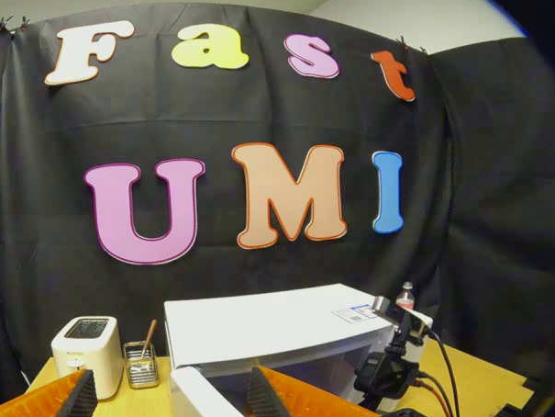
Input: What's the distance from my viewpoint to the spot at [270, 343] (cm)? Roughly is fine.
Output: 33cm
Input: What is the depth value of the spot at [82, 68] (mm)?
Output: 624mm
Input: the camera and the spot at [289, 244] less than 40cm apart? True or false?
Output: false
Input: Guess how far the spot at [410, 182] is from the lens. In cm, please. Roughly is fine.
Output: 98cm
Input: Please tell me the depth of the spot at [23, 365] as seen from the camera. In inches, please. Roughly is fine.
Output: 19in
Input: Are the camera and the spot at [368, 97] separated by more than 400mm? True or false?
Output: true
